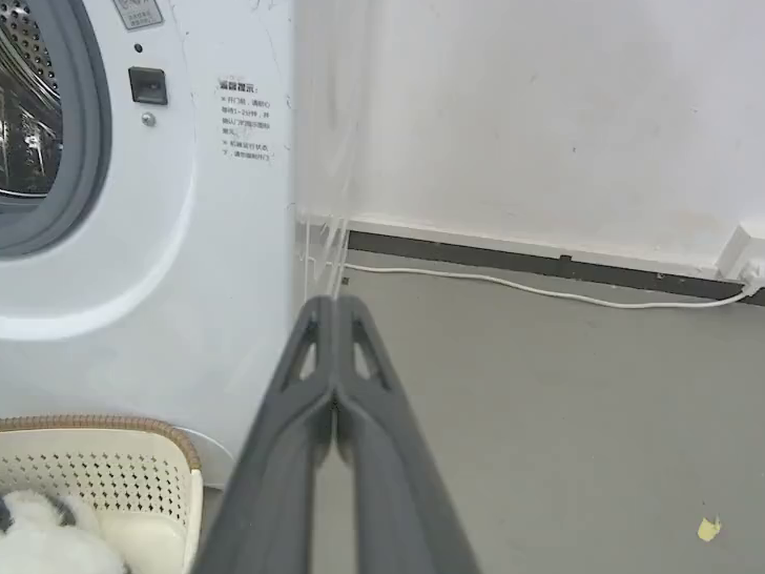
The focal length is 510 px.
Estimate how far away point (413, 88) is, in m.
0.795
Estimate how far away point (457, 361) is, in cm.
79.8
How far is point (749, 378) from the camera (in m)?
0.787
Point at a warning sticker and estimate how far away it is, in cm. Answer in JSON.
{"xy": [247, 110], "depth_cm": 30.3}
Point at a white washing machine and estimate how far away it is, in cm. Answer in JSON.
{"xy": [79, 255], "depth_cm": 42.8}
